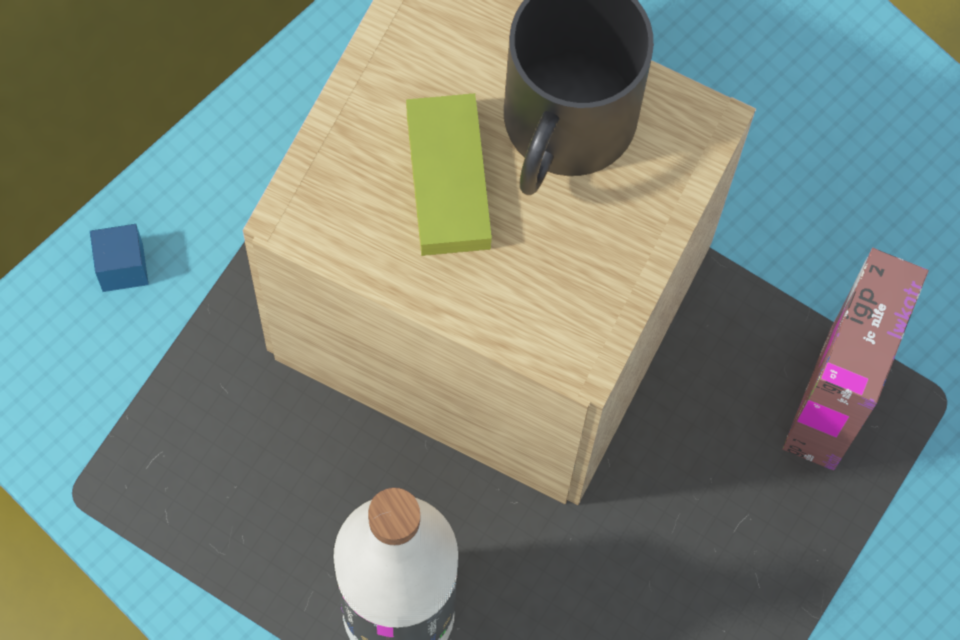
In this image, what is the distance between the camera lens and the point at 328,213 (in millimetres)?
1580

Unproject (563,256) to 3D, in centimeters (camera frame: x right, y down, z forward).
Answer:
(5.1, -3.9, 157.5)

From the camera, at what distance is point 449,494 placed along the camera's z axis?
179.3 centimetres

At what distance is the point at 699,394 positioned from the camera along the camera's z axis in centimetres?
181.8

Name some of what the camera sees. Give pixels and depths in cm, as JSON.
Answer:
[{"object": "mug", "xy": [577, 71], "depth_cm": 160.6}, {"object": "block", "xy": [119, 257], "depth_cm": 179.1}]

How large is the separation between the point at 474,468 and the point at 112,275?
0.934 feet

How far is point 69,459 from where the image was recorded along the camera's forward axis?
1.796 m

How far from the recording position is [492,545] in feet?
5.851

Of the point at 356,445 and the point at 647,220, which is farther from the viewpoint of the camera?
the point at 356,445

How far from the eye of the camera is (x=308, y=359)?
69.77 inches

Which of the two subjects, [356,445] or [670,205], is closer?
[670,205]

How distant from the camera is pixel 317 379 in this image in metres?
1.812

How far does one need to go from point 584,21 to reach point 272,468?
42.1 centimetres

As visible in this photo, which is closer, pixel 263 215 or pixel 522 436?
pixel 263 215

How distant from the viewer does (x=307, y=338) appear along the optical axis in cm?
172.2

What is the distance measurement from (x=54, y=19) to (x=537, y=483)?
61.9cm

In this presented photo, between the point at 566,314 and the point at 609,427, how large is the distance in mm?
170

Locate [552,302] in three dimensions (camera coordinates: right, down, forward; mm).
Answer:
(44, -11, 1566)
